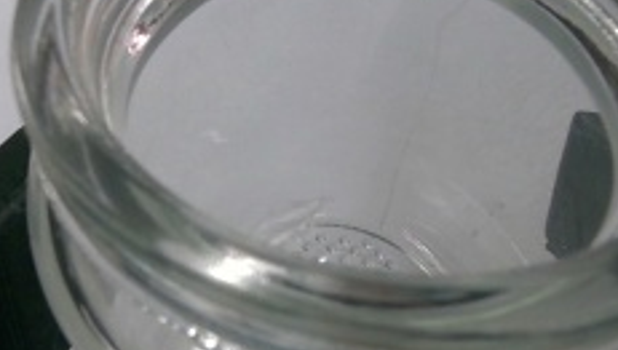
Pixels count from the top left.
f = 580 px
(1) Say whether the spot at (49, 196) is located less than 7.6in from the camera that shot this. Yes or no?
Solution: yes
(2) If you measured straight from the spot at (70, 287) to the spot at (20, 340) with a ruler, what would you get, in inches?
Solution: 0.4
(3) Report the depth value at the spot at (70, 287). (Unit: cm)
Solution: 7.9
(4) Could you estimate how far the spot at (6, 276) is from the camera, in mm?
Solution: 74
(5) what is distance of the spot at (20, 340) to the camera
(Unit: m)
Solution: 0.077
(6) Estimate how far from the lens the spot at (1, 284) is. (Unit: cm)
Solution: 7.4
